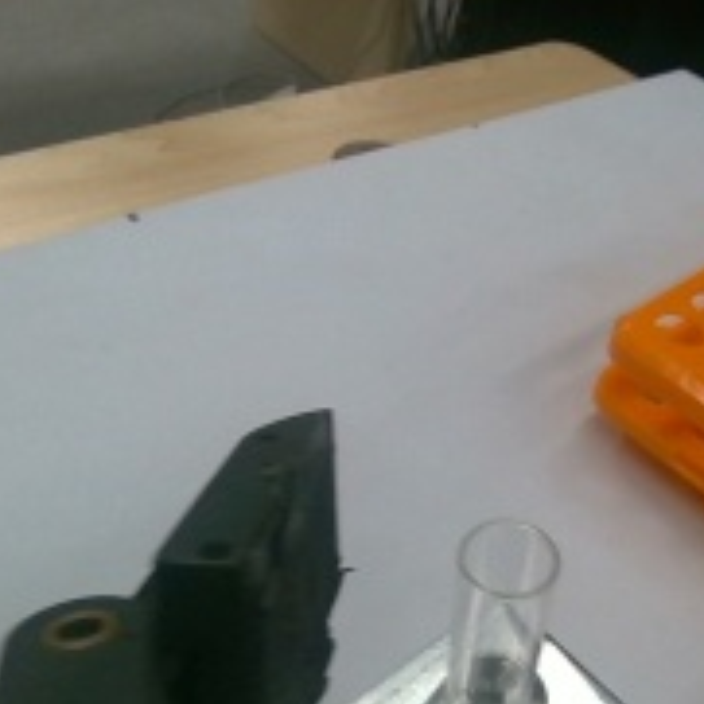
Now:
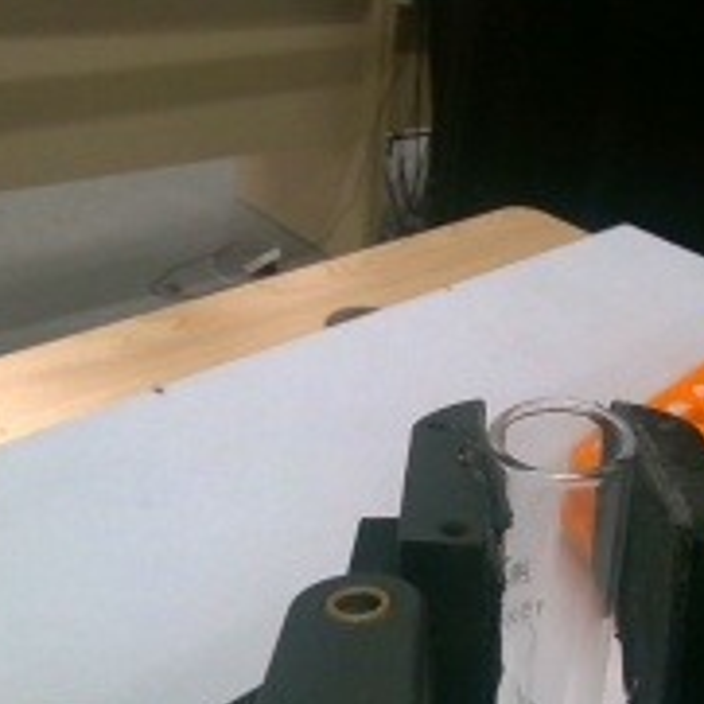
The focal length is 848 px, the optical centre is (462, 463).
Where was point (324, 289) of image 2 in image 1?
[335, 118]
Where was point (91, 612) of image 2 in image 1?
[34, 469]
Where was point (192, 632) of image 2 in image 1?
[151, 500]
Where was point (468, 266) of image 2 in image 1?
[499, 104]
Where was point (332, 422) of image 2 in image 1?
[331, 268]
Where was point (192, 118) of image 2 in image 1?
out of view
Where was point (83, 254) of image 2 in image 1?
[84, 77]
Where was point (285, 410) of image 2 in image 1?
[278, 251]
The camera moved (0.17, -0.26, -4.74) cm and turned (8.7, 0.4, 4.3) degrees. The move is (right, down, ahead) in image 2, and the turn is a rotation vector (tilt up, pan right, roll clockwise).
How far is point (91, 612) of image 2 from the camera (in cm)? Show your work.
Same point in image 1: (34, 469)
Lens distortion: small
Corrected for the turn = (34, 469) rotated by (-8.7, -0.4, -4.3) degrees = (26, 632)
Shift in x = 26 - 91 = -65 px
Pixels from centre = 26 - 462 = -436 px
Depth = (focal length * move right - pixels from centre * move ahead) / shift = (848 * 0.17 - (-436) * (-4.74)) / (-65) = (144.16 - 2066.64) / (-65) = -1922.48 / (-65) = 29.6 cm
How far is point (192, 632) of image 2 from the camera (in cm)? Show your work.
Same point in image 1: (151, 500)
Lens distortion: small
Corrected for the turn = (151, 500) rotated by (-8.7, -0.4, -4.3) degrees = (146, 655)
Shift in x = 146 - 192 = -46 px
Pixels from centre = 146 - 462 = -316 px
Depth = (focal length * move right - pixels from centre * move ahead) / shift = (848 * 0.17 - (-316) * (-4.74)) / (-46) = (144.16 - 1497.84) / (-46) = -1353.68 / (-46) = 29.4 cm
